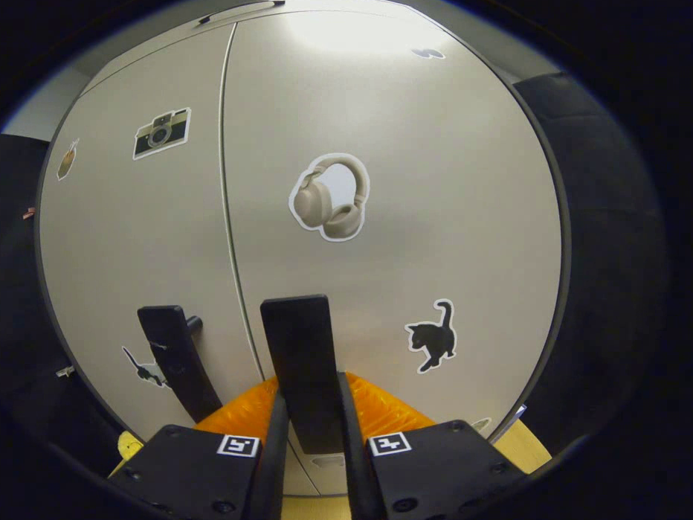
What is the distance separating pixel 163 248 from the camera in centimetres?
11.2

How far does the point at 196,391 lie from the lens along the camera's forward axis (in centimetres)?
9.4

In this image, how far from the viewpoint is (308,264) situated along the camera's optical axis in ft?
0.410

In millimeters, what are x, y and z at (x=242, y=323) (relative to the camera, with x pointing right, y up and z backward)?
(-60, -43, -125)

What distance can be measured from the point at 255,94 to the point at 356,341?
0.185 meters

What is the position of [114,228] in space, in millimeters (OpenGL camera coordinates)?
(-157, 27, -104)

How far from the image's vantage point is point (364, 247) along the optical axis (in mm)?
127

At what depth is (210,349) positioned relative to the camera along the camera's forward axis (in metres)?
0.124

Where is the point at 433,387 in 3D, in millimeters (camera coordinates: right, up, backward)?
(70, -108, -150)

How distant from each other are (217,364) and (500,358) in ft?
0.725

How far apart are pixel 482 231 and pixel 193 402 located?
0.215 m

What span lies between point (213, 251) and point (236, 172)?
2.05 inches

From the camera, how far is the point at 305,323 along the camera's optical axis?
0.342 ft

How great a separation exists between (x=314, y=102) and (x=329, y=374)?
0.174m

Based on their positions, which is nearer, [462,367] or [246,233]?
[246,233]

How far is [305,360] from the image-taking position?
0.347 feet

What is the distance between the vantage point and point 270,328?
102mm

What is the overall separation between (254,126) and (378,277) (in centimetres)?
12.3

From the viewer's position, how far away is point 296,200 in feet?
0.392

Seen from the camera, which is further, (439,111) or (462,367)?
(462,367)
